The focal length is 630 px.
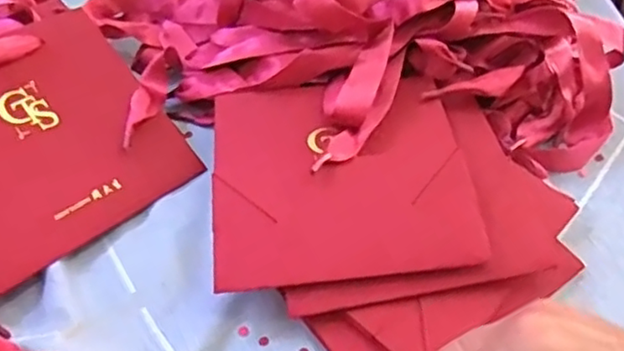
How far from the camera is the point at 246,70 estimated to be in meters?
0.42

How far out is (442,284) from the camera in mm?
314

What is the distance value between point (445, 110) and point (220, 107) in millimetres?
139

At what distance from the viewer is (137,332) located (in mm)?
321

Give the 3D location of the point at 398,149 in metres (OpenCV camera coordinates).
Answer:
(0.049, -0.014, 0.357)

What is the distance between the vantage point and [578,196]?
1.255 feet

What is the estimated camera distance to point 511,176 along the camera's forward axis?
0.35 m

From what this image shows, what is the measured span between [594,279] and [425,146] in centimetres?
11.5

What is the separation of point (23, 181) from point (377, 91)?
212 millimetres

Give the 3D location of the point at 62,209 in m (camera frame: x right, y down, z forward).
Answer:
(-0.143, 0.020, 0.362)

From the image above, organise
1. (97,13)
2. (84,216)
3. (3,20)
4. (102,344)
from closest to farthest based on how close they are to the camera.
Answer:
(102,344), (84,216), (3,20), (97,13)

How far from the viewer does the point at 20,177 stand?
1.192 feet

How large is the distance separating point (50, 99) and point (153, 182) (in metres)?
0.08

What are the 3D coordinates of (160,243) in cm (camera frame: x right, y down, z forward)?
(-8.8, 4.0, 36.4)

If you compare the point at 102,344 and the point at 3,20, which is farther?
the point at 3,20

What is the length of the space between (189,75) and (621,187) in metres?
0.29

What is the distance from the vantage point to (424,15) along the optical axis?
15.49 inches

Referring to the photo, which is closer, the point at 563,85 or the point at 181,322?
the point at 181,322

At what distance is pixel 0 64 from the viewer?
0.38m

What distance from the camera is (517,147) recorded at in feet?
1.23

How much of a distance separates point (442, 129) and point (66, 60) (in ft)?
0.78

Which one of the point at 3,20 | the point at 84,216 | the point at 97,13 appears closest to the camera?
the point at 84,216
